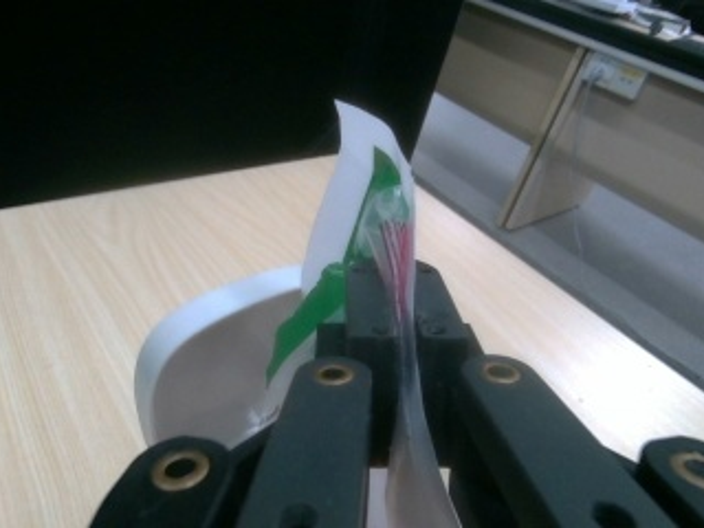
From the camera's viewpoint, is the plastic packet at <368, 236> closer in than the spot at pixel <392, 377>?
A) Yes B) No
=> B
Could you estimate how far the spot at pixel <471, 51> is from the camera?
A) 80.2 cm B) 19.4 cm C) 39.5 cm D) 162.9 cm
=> D
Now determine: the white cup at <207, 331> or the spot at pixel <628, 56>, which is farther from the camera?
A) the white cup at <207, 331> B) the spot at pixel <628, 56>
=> B
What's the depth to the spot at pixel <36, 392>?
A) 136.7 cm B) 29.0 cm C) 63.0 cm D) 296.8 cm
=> B
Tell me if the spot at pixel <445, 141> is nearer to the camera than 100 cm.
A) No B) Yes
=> A
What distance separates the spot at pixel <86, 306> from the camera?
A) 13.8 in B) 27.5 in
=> A
